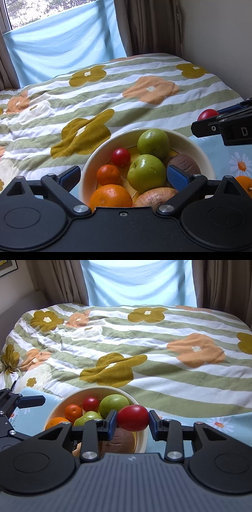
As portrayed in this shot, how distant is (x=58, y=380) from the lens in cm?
65.6

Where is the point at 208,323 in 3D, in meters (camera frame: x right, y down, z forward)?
(0.521, -0.392, 0.741)

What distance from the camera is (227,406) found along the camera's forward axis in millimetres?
396

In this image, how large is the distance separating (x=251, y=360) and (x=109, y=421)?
0.723 meters

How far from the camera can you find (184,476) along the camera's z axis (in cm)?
4.4

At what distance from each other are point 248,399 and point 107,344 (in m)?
0.737

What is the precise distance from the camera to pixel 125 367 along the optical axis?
59.1cm

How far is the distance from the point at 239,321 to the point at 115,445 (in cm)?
118.5

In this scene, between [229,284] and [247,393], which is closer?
[247,393]

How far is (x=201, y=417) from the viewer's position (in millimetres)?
410

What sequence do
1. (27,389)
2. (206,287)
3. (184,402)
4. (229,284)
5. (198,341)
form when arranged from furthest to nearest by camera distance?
(206,287) > (229,284) > (198,341) > (184,402) > (27,389)

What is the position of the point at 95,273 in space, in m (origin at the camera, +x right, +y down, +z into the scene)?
(-0.323, -1.143, 1.134)

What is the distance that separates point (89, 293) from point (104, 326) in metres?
0.816

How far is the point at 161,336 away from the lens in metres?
0.726

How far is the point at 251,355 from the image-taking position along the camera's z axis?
50.2 centimetres

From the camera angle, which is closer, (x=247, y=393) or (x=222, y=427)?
(x=222, y=427)

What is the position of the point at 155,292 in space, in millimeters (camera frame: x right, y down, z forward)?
(276, -885, 1150)

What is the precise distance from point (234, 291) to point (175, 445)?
134.6cm

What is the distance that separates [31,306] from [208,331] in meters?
1.631

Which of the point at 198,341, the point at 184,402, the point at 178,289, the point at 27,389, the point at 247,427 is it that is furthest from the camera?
the point at 178,289

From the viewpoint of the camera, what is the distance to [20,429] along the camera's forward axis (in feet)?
0.961

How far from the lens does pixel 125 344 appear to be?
0.742 m

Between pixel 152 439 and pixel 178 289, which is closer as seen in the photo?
pixel 152 439
